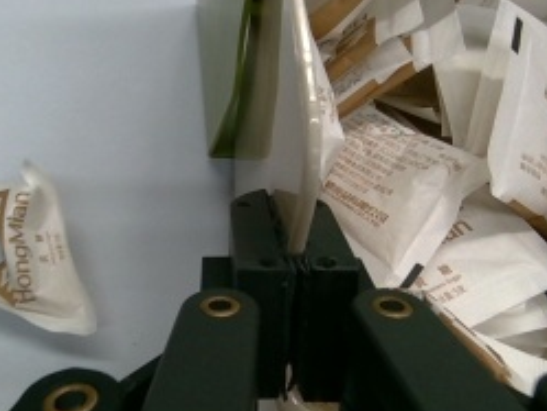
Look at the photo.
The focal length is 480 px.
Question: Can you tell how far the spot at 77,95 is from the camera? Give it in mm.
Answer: The depth is 218 mm.

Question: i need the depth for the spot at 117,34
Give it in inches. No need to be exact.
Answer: Somewhere near 10 in.

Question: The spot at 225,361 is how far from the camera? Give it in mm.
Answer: Roughly 62 mm from the viewpoint.

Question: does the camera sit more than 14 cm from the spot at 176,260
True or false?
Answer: true

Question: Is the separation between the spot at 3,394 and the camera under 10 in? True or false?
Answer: true

